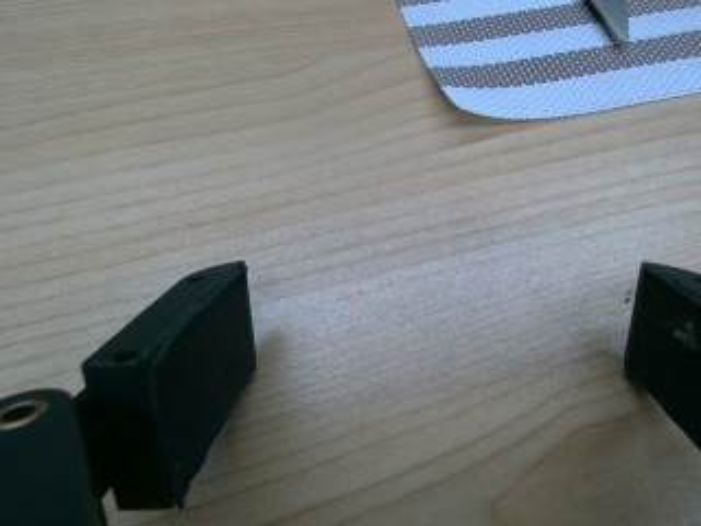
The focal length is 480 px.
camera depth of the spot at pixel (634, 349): 0.088 metres
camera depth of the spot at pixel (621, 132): 0.127 metres
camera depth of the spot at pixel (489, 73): 0.140 metres
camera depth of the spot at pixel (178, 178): 0.131 metres
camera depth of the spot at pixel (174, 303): 0.077 metres
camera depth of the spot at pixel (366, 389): 0.101 metres
